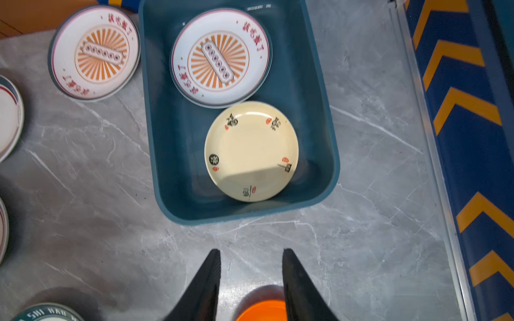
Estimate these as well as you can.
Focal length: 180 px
Quick one: the sunburst plate @ column 221, row 57 wider than 7 cm?
A: No B: Yes
B
left or right: which way does the cream plate @ column 252, row 151 go to reach the dark teal plastic bin @ column 172, row 155?
A: right B: left
B
To put the sunburst plate @ column 221, row 57 at the cream plate @ column 252, row 151, which way in the frame must it move? Pick up or down.
A: up B: down
B
To get the dark teal plastic bin @ column 172, row 155 to the sunburst plate @ column 221, row 57, which way does it have to go in the frame: down or up?
A: up B: down
A
